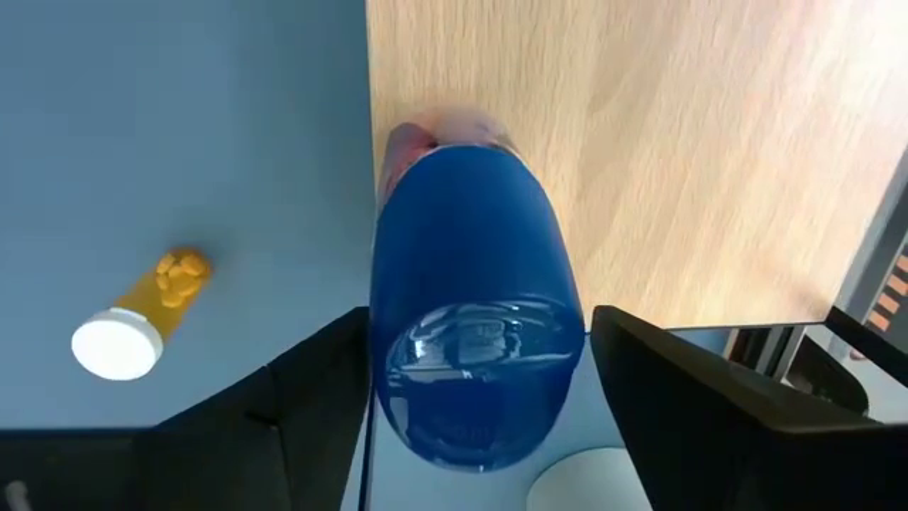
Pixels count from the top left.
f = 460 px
- From the end effector's own viewpoint, up or down to point at the small bottle located at (121,338)? Tell me briefly.
- Move down in the image.
- how far ahead along the gripper direction is the small bottle located at (121,338)
Tell me briefly.
- It's 43 mm.
- Would the gripper have to move left or right to meet the small bottle located at (121,338)? Tell me briefly.
- My answer: left.
